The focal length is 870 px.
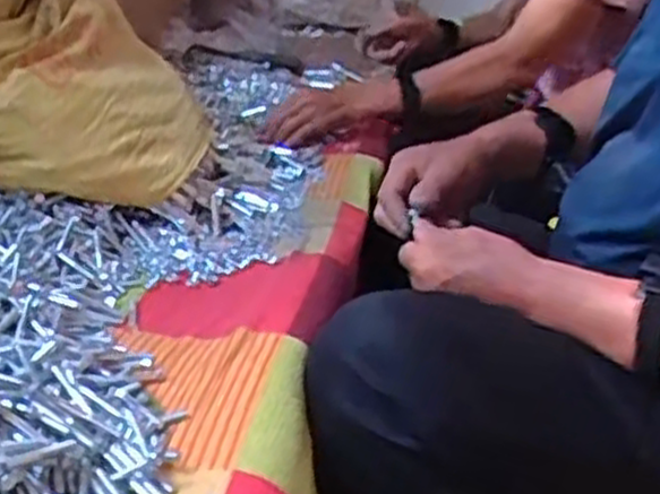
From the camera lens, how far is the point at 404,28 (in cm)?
184.9

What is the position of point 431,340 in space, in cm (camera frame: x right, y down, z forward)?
(7.5, 7.2, 67.8)

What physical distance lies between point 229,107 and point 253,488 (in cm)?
103.6

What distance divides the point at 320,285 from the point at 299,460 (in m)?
0.277

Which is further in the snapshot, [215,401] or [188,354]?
[188,354]

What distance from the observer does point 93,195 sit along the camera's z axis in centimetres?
89.8

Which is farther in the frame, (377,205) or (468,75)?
(468,75)

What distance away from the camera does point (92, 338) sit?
71.4 cm

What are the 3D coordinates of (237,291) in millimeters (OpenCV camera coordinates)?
(-94, 45, 871)

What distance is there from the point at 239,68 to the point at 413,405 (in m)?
1.200

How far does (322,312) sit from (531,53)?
0.780m

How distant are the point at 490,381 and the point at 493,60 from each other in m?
0.814

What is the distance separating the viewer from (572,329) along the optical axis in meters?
0.741

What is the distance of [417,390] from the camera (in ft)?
2.152

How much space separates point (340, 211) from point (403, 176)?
15.4 cm

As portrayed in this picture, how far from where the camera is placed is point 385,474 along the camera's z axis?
678mm

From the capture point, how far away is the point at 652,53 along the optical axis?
0.864 meters

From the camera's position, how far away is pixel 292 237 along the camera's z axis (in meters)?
1.012

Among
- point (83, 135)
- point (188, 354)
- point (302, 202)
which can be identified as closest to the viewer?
point (188, 354)

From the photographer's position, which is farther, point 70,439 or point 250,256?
point 250,256

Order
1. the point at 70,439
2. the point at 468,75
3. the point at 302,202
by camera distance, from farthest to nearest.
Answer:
the point at 468,75 > the point at 302,202 > the point at 70,439

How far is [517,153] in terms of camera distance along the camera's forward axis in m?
0.989

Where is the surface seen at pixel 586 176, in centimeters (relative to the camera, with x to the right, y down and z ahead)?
(23.7, -6.4, 87.8)
